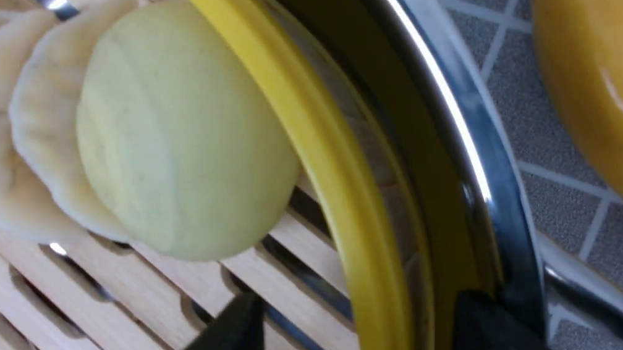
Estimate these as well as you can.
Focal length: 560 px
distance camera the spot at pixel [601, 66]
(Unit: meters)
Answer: 0.136m
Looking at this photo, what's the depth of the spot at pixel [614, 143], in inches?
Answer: 5.5in
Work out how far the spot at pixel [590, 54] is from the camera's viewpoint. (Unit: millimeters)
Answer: 137mm
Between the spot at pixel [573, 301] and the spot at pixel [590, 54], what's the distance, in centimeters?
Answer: 6.8cm
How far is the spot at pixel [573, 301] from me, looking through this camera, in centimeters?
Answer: 10.0cm
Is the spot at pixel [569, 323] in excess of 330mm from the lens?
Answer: no
